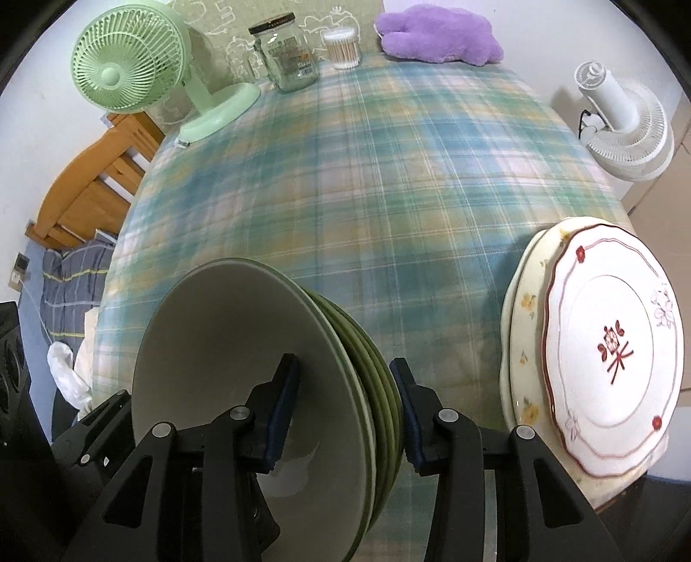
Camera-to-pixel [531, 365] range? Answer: 114 mm
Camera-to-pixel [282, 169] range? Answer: 259 mm
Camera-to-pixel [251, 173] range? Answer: 269 mm
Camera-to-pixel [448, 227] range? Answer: 197 mm
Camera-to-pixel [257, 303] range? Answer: 111 mm
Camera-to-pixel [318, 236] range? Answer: 219 mm
